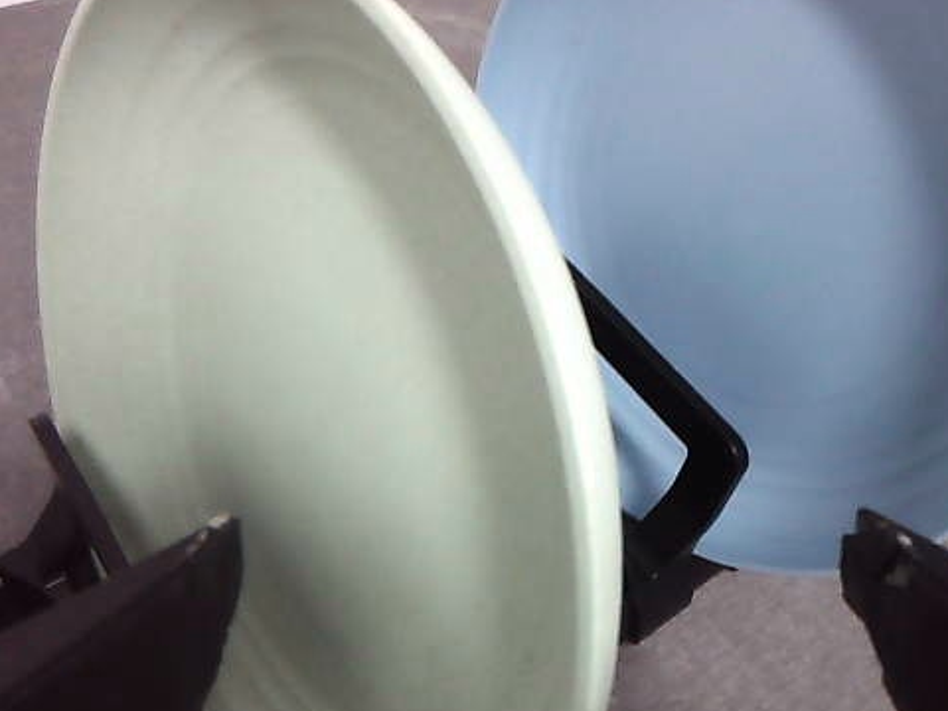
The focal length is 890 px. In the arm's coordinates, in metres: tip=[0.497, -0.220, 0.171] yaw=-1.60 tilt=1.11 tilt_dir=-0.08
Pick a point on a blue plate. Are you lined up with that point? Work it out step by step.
Blue plate: at (830, 184)
Going straight down, the gripper lands at: (547, 544)
Error right in the picture: about 0.082 m
Error up in the picture: about 0.134 m
Picture right, in the arm's axes = (cos(yaw), sin(yaw)) = (cos(-1.60), sin(-1.60)) = (-0.029, -1.000)
Picture up, in the arm's axes = (-sin(yaw), cos(yaw)) = (1.000, -0.029)
Move = error right * picture right + error up * picture up = 0.082 * (-0.029, -1.000) + 0.134 * (1.000, -0.029) = (0.132, -0.086) m
Target = tip + move = (0.497, -0.220) + (0.132, -0.086) = (0.629, -0.306) m
Length of the move = sqrt(0.132^2 + (-0.086)^2) = 0.158 m
Lined up (within 0.02 m)? 0.158 >= 0.02, so no
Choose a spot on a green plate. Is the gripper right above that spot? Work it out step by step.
Green plate: at (299, 401)
Going straight down, the gripper lands at: (547, 544)
Error right in the picture: about -0.052 m
Error up in the picture: about 0.061 m
Picture right, in the arm's axes = (cos(yaw), sin(yaw)) = (cos(-1.60), sin(-1.60)) = (-0.029, -1.000)
Picture up, in the arm's axes = (-sin(yaw), cos(yaw)) = (1.000, -0.029)
Move = error right * picture right + error up * picture up = -0.052 * (-0.029, -1.000) + 0.061 * (1.000, -0.029) = (0.063, 0.050) m
Target = tip + move = (0.497, -0.220) + (0.063, 0.050) = (0.560, -0.170) m
Length of the move = sqrt(0.063^2 + 0.050^2) = 0.080 m
Lined up (within 0.02 m)? 0.080 >= 0.02, so no
